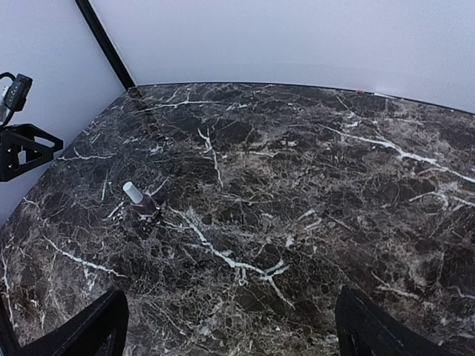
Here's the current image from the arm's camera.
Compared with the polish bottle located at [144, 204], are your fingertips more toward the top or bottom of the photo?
Bottom
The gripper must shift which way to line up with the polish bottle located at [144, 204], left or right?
Left
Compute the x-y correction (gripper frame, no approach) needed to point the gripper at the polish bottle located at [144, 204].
12.4 centimetres to the left, then 9.5 centimetres down
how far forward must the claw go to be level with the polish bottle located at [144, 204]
23.4 centimetres
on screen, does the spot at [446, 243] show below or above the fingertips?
Above
